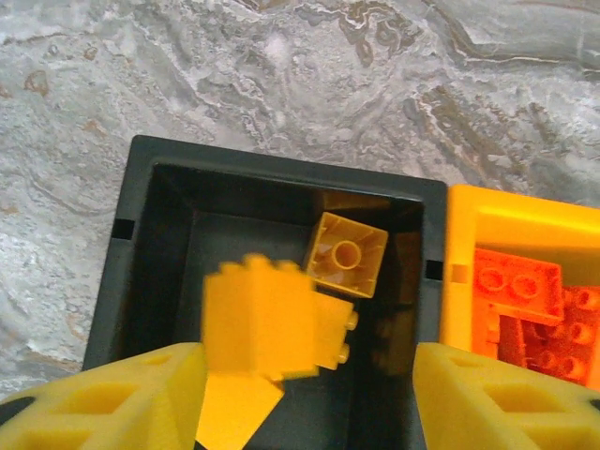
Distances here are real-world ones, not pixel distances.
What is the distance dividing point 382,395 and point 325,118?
0.512ft

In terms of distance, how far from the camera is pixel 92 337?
0.391 ft

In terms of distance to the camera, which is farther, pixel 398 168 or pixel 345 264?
pixel 398 168

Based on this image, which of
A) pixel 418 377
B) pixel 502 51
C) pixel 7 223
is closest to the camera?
pixel 418 377

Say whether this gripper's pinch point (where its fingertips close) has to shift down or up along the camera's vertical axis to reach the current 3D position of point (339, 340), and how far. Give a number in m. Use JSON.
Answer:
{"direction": "down", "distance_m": 0.019}

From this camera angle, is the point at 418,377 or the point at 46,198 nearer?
the point at 418,377

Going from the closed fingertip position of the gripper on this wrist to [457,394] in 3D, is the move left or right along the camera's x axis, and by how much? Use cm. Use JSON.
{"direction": "right", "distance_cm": 2.7}

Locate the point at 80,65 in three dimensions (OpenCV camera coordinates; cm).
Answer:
(-13.3, -9.5, 21.5)

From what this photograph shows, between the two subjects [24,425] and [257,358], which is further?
[257,358]

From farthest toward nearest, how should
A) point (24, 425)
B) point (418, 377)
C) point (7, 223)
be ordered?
point (7, 223) → point (418, 377) → point (24, 425)

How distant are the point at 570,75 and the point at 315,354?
257mm

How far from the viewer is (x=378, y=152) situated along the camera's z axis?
0.742ft

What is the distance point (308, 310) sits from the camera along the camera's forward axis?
16.3 centimetres

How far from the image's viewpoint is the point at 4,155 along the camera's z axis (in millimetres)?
201

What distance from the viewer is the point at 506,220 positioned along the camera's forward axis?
147 millimetres

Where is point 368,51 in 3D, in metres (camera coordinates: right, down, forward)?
(0.042, -0.113, 0.237)

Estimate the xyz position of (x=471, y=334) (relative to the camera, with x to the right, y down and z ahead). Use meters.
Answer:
(0.061, 0.040, 0.133)

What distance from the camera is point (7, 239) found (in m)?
0.194

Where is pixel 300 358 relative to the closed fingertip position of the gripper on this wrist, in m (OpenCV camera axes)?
(-0.003, 0.020, 0.060)

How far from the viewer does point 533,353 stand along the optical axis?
7.18 inches

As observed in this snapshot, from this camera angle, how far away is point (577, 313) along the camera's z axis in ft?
0.561

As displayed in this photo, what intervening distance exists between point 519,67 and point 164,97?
0.769 ft

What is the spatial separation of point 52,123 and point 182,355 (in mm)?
193

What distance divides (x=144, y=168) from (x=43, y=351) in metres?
0.128

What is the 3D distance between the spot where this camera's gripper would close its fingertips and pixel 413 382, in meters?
0.027

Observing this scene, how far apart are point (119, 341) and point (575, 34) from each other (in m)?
0.337

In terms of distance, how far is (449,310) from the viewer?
13.3 cm
